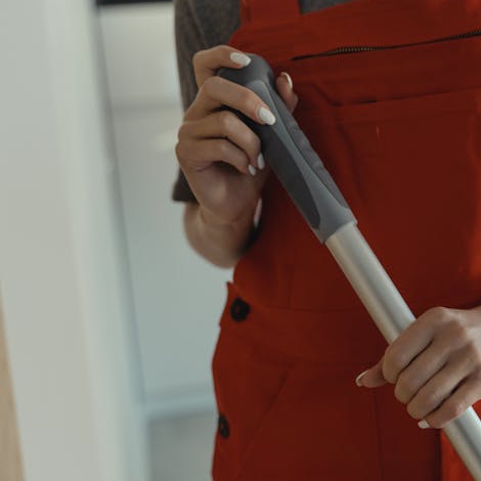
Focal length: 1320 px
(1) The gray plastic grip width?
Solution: About 31 millimeters
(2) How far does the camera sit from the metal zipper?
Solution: About 986 millimeters
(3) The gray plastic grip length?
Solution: About 137 millimeters
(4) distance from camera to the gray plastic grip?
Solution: About 921 millimeters
